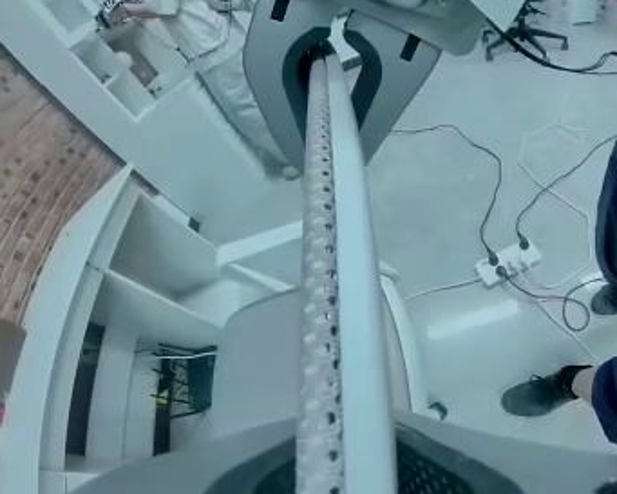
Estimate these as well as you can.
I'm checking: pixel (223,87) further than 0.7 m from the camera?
Yes.

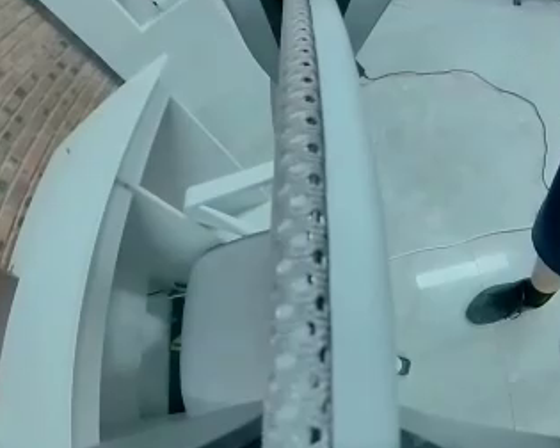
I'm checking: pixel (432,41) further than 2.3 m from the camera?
No.

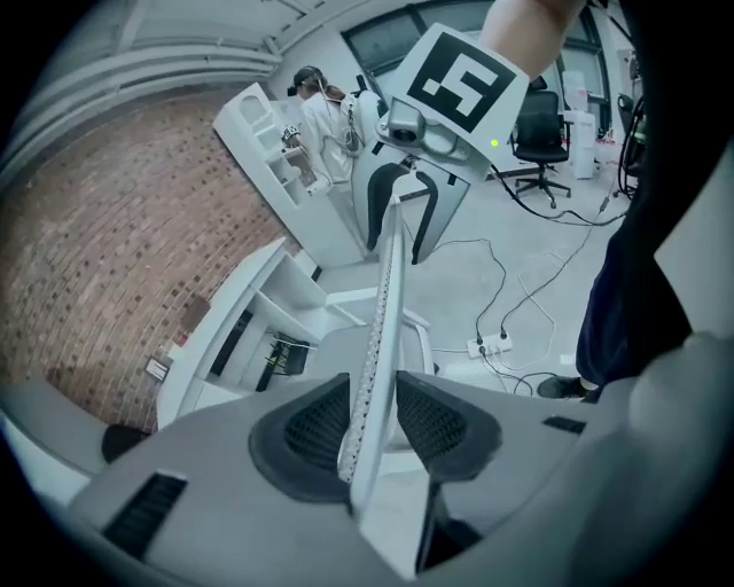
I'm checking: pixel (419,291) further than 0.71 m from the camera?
Yes.

